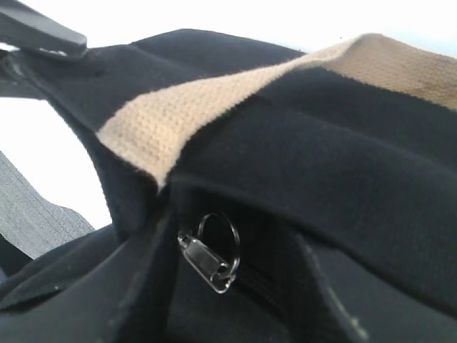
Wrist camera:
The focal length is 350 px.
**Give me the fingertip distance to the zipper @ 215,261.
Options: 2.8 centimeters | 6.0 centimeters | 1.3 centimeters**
1.3 centimeters

